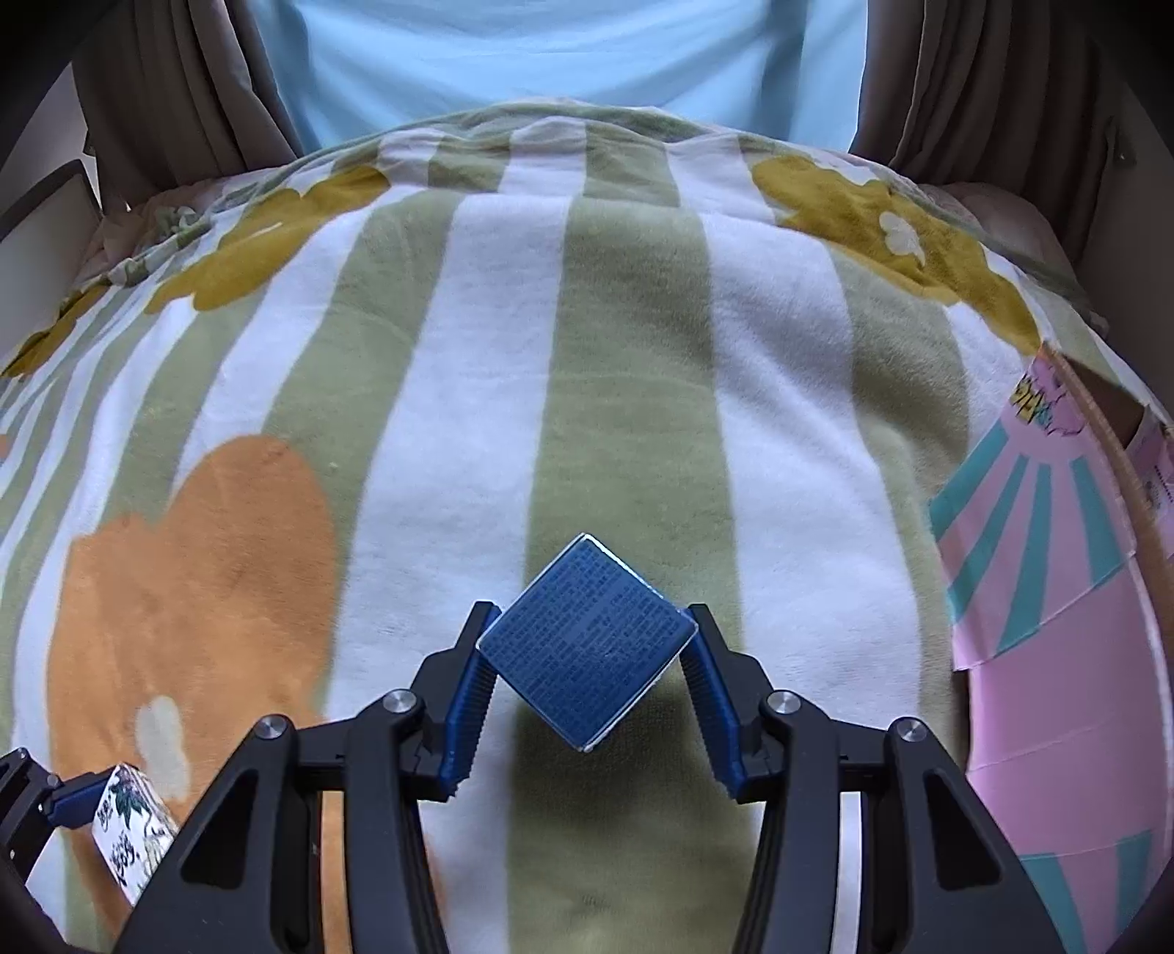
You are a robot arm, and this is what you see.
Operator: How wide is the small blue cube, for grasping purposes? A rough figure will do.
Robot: Close to 35 millimeters.
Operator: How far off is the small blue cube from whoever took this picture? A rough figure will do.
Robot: 93 millimeters, roughly.
